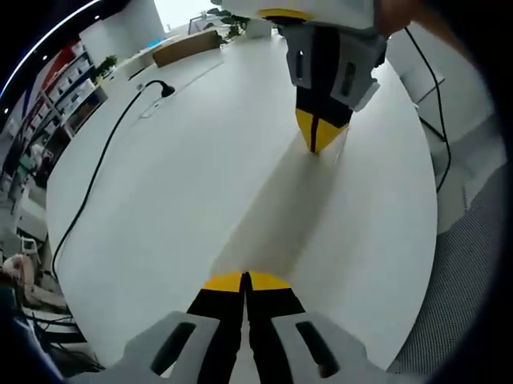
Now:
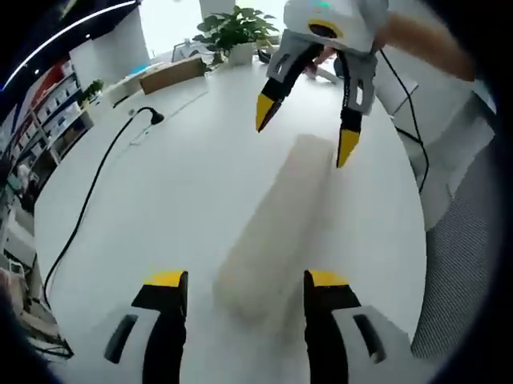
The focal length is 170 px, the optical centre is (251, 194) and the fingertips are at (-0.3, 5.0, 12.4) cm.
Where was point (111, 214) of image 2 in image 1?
[118, 189]
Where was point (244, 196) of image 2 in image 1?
[249, 180]
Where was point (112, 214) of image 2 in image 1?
[118, 190]
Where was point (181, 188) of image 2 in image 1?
[186, 164]
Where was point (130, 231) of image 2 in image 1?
[134, 209]
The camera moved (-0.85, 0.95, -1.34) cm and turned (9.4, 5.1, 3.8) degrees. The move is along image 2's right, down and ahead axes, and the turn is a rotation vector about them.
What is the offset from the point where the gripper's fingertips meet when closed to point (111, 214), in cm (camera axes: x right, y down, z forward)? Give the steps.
Match in image 1: (118, 189)
Lens distortion: too large to triangulate
Estimated depth ≈ 20.5 cm
Right of the camera ≈ -22.7 cm
Down from the camera ≈ 3.2 cm
From the fingertips = (right, down, depth) - fingertips = (-22.7, 3.2, 20.5) - (-0.3, 5.0, 12.4) = (-22.4, -1.8, 8.1) cm
Between the fingers? no
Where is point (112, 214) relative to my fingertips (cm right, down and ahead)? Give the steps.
Match in image 1: (118, 190)
Lens distortion: too large to triangulate
Estimated depth ≈ 20.4 cm
Right of the camera ≈ -22.4 cm
Down from the camera ≈ 3.3 cm
From the fingertips = (right, down, depth) - fingertips = (-22.4, 3.3, 20.4) - (-0.3, 5.0, 12.4) = (-22.1, -1.7, 8.0) cm
Between the fingers? no
